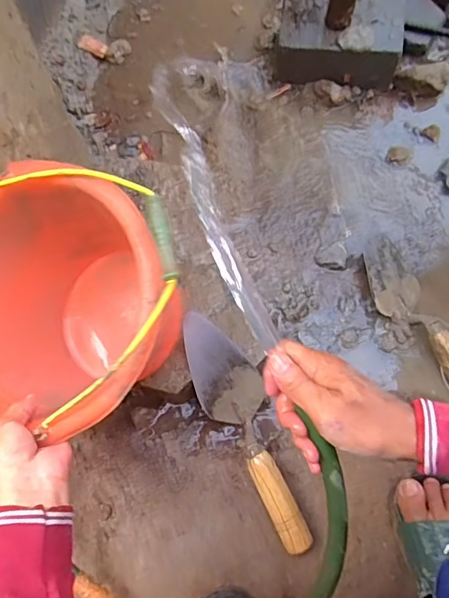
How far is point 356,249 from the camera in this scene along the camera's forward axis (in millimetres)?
718

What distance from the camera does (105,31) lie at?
888mm

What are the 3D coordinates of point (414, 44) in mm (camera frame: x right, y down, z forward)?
(347, -465, 843)

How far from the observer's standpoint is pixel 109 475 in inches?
24.96

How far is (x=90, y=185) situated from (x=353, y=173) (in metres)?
0.49

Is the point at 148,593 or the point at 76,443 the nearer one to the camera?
the point at 148,593

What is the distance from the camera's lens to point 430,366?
0.67m

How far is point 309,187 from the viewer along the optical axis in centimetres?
77.1

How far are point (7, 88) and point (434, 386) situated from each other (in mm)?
659

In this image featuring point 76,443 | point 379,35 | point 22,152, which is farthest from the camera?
point 379,35

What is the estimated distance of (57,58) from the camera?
32.94 inches

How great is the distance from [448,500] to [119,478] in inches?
16.55

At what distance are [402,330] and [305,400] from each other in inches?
15.05

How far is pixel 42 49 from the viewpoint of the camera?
81.4 cm

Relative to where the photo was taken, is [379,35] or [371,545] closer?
[371,545]

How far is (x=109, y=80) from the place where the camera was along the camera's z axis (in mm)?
860

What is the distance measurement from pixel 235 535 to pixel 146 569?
116 millimetres

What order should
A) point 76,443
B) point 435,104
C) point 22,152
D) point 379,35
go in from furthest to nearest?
point 435,104
point 379,35
point 76,443
point 22,152

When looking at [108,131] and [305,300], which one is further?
[108,131]

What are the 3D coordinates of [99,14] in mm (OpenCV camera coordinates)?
(-241, -550, 893)

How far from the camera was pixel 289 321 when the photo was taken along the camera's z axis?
696 mm

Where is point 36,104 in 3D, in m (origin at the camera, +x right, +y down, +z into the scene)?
(-0.227, -0.234, 0.559)

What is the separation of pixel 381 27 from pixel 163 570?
859 millimetres
